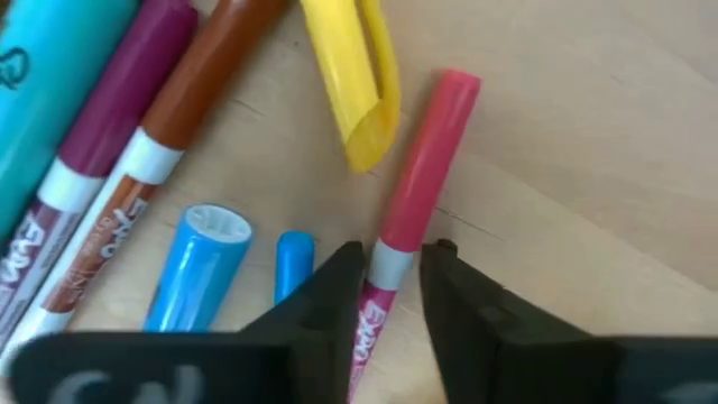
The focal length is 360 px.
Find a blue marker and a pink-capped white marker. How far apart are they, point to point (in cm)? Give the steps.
Blue marker: at (213, 237), depth ≈ 9.2 cm
Pink-capped white marker: at (432, 152), depth ≈ 9.4 cm
Difference across the image ≈ 6.0 cm
Depth difference = 9.4 − 9.2 = 0.2 cm
Total distance = √(difference across the image² + depth difference²) = √(6.0² + 0.2²) = 6.0 cm
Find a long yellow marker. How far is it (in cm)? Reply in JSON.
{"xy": [365, 111], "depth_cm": 8.3}
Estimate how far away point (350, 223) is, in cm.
11.0
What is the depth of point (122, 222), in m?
0.096
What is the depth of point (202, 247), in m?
0.092
